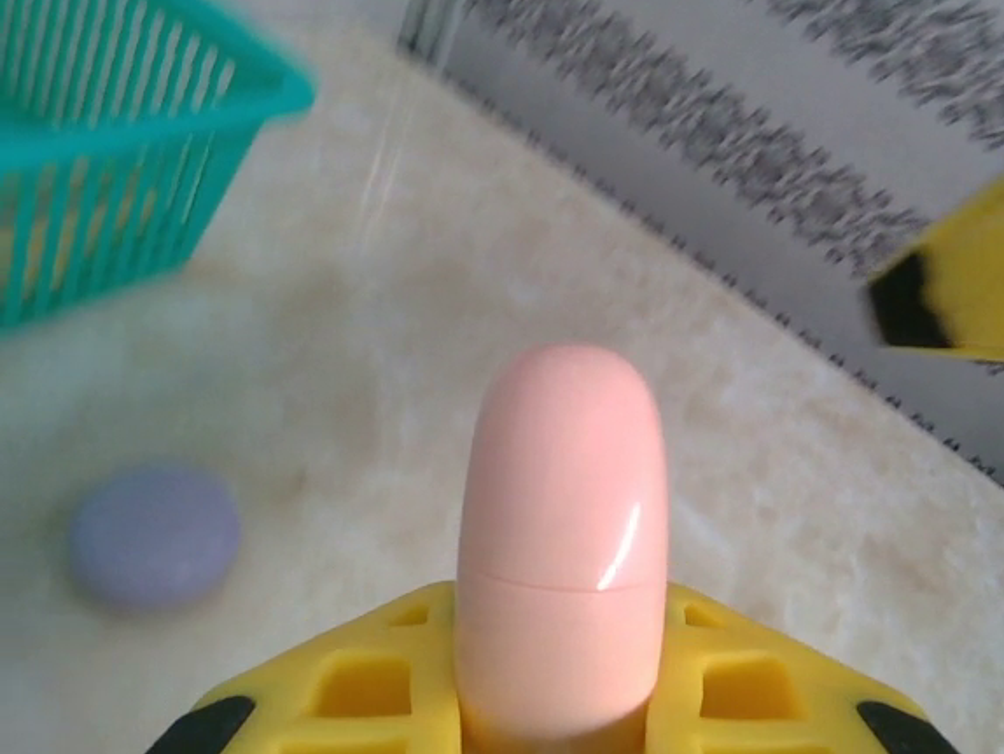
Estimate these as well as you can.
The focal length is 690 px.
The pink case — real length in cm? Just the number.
3.6
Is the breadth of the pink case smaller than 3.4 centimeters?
Yes
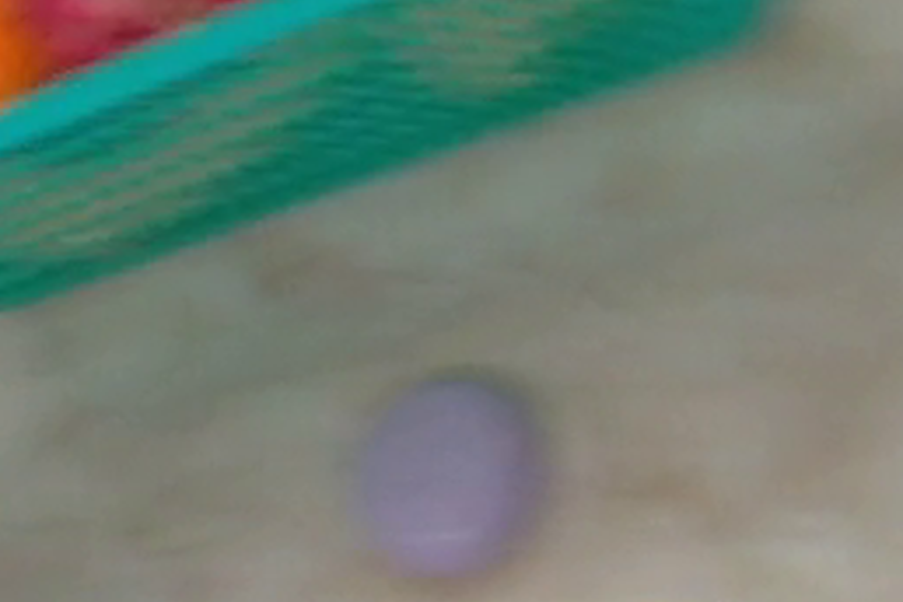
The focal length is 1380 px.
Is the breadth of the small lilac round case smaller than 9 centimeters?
Yes
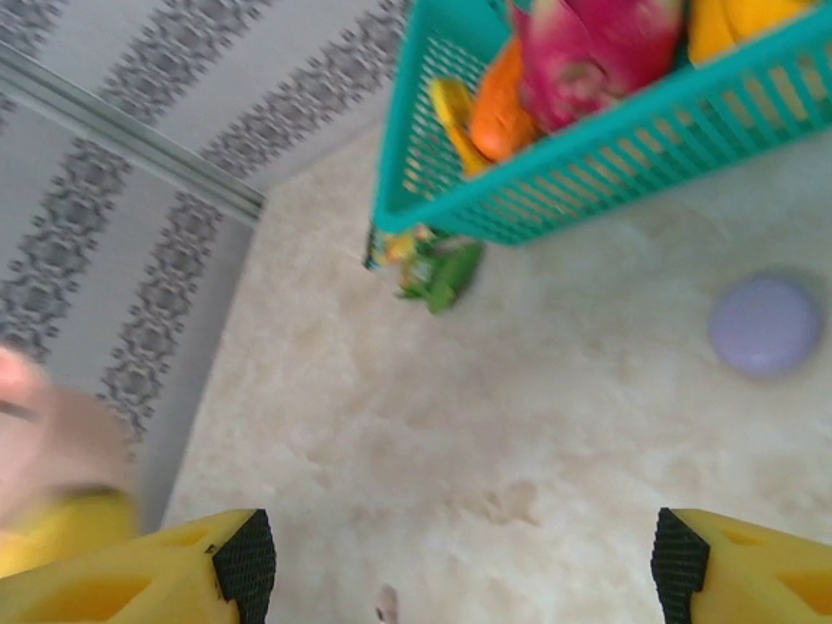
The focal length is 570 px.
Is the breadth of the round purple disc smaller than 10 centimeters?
Yes
